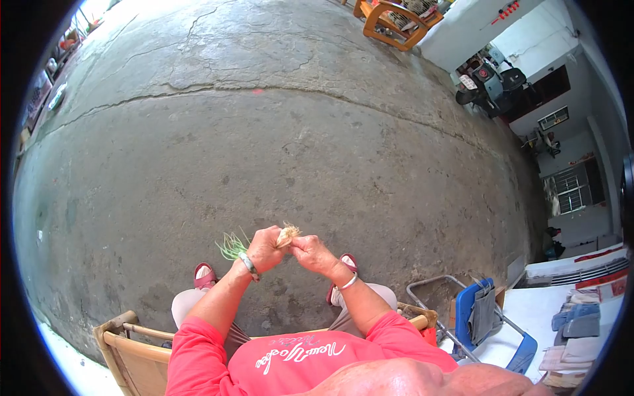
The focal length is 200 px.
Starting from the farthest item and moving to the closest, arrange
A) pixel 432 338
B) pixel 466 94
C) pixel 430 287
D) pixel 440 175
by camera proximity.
1. pixel 466 94
2. pixel 440 175
3. pixel 430 287
4. pixel 432 338

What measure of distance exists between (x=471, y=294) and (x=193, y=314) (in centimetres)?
101.4

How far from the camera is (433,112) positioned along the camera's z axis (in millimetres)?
1559

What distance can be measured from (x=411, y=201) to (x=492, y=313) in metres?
0.835

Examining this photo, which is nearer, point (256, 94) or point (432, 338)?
point (432, 338)

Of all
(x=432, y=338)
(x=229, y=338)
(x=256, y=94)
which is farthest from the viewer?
(x=256, y=94)

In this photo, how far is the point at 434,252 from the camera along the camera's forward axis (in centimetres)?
112.8

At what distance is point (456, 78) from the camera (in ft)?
7.178

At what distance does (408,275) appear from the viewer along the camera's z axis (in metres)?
1.034

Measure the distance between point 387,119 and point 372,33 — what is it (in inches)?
48.49

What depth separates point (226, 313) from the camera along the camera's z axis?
0.307 metres

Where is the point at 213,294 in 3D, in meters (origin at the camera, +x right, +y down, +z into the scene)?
(-0.209, 0.173, 0.312)

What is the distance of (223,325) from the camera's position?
0.970ft

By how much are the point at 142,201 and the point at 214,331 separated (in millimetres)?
780

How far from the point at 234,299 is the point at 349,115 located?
3.734 ft

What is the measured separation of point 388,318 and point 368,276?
0.584 meters

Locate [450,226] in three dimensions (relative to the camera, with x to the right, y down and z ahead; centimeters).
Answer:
(88.3, 16.9, 123.8)

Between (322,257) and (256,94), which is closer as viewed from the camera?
(322,257)

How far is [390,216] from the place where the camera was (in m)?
1.069

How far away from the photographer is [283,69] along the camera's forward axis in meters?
1.081

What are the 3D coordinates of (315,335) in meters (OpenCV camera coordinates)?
(-0.019, 0.243, 0.314)

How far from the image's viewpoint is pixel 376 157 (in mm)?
1140

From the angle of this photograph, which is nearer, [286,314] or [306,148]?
[286,314]
